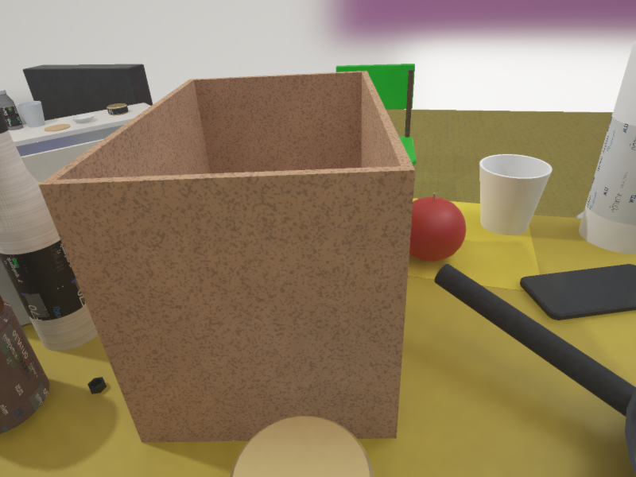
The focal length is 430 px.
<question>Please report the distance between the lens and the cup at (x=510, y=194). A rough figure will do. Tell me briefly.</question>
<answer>0.55 m.</answer>
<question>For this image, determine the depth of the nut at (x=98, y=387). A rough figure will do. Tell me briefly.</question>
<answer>Looks like 0.39 m.</answer>
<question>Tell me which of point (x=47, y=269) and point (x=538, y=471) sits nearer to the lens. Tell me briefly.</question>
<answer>It looks like point (x=538, y=471) is nearer.</answer>
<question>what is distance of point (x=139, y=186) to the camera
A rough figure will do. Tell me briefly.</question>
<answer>Point (x=139, y=186) sits about 0.23 m away.</answer>
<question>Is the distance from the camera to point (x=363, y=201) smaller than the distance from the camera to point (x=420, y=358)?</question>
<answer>Yep.</answer>
